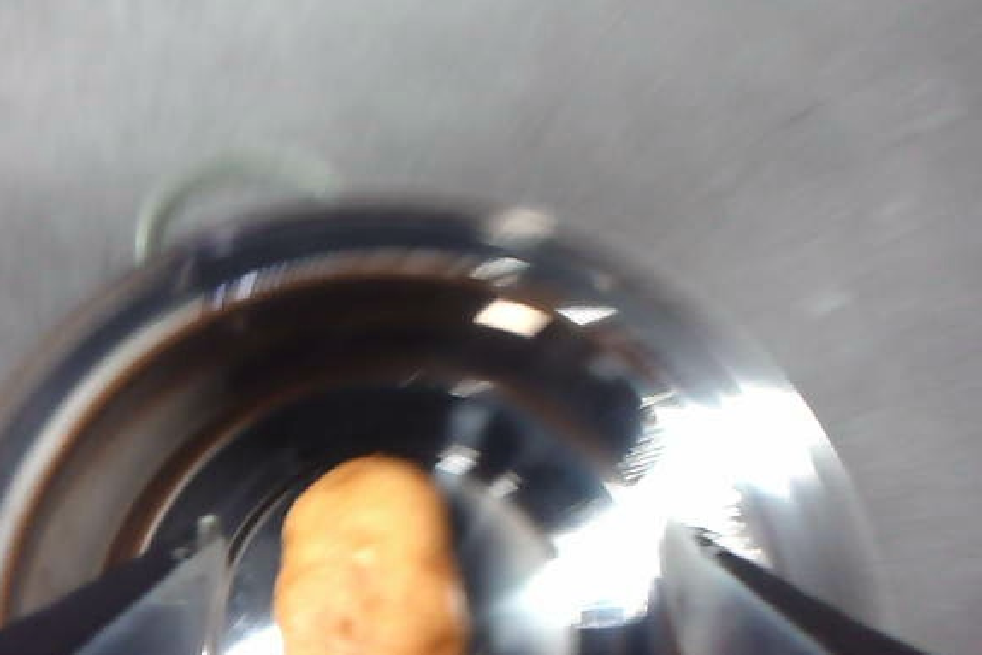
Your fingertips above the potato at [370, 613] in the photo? yes
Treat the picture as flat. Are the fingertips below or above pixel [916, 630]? above
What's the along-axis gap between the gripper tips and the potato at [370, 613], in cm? 6.7
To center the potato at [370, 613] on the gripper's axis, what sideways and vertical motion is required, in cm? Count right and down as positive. (-2.2, 6.6)
